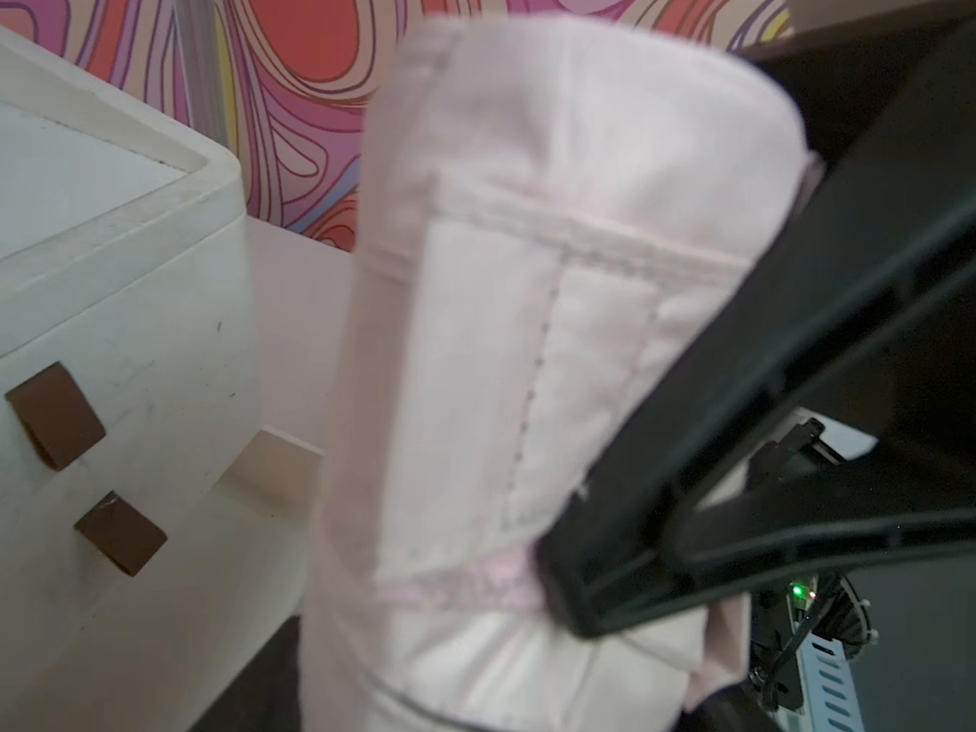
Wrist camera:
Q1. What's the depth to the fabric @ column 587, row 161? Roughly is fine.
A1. The depth is 5 centimeters.

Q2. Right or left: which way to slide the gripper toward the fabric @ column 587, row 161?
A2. From what I can see, right.

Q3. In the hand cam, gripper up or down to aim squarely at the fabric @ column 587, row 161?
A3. I'd say up.

